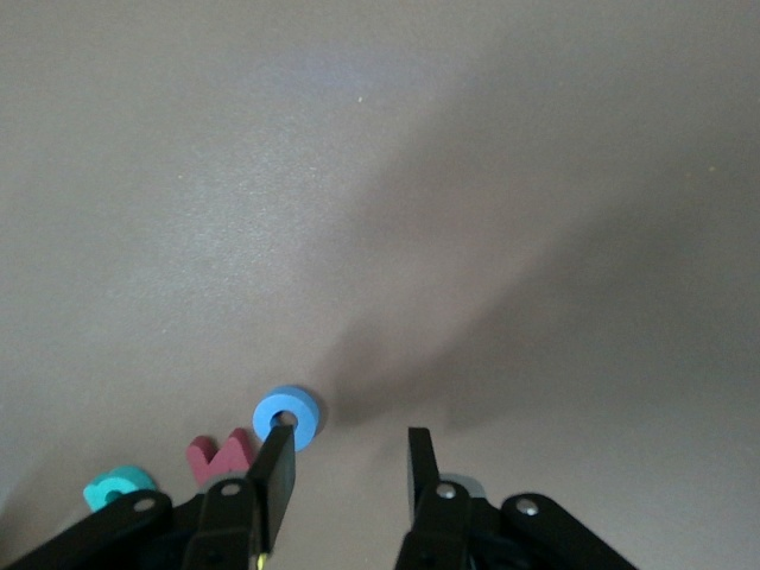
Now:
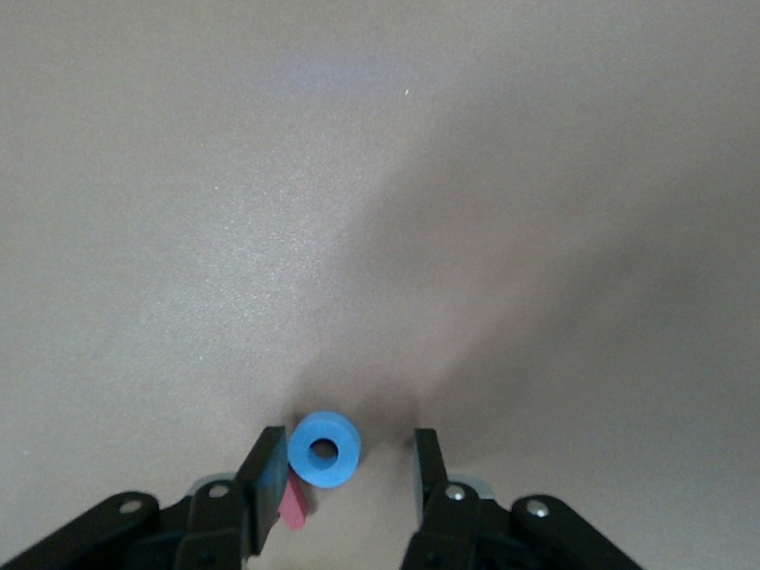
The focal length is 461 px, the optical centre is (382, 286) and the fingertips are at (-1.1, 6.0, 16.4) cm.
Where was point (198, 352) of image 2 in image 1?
[162, 325]
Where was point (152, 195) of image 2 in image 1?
[119, 179]
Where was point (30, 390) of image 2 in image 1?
[5, 350]
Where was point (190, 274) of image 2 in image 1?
[154, 255]
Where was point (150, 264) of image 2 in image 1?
[117, 243]
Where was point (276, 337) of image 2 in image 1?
[232, 317]
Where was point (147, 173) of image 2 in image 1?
[115, 159]
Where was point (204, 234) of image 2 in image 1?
[168, 219]
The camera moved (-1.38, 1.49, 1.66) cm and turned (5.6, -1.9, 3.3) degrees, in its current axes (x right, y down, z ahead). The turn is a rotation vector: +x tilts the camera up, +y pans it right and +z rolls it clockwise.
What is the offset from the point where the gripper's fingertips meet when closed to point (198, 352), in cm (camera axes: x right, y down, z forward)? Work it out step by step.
Same point in image 1: (162, 325)
Lens distortion: small
With the camera's turn undone = (162, 325) rotated by (-5.6, 1.9, -3.3) degrees = (181, 382)
Disparity in y = 382 - 352 = 30 px
Pixels from centre = 382 - 286 = 96 px
Depth = (focal length * move down - pixels from centre * move ahead) / disparity = (461 * 1.49 - 96 * 1.66) / 30 = (686.89 - 159.36) / 30 = 527.53 / 30 = 17.6 cm
Right of the camera = (x - centre x) * depth / focal length = (198 - 382) * 17.6 / 461 = -7.0 cm
Down from the camera = (y - centre y) * depth / focal length = (352 - 286) * 17.6 / 461 = 2.5 cm
Offset = (right, down, depth) - fingertips = (-7.0, 2.5, 17.6) - (-1.1, 6.0, 16.4) = (-5.9, -3.5, 1.2) cm
Would the fingertips close on that exact spot? no
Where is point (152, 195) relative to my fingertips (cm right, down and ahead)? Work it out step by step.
Same point in image 1: (119, 179)
Lens distortion: small
With the camera's turn undone = (119, 179) rotated by (-5.6, 1.9, -3.3) degrees = (139, 241)
Disparity in y = 241 - 195 = 46 px
Pixels from centre = 241 - 286 = -45 px
Depth = (focal length * move down - pixels from centre * move ahead) / disparity = (461 * 1.49 - (-45) * 1.66) / 46 = (686.89 - (-74.7)) / 46 = 761.59 / 46 = 16.6 cm
Right of the camera = (x - centre x) * depth / focal length = (152 - 382) * 16.6 / 461 = -8.3 cm
Down from the camera = (y - centre y) * depth / focal length = (195 - 286) * 16.6 / 461 = -3.3 cm
Offset = (right, down, depth) - fingertips = (-8.3, -3.3, 16.6) - (-1.1, 6.0, 16.4) = (-7.2, -9.3, 0.2) cm
Would the fingertips close on that exact spot? no
